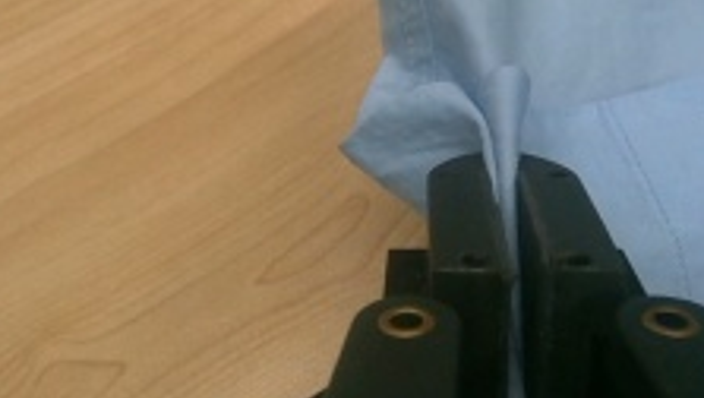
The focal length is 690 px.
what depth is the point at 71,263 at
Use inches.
7.5
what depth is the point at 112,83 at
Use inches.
8.6
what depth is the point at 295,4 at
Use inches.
8.8
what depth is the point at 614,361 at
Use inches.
2.8
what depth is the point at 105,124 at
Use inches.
8.3
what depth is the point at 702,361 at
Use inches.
2.5
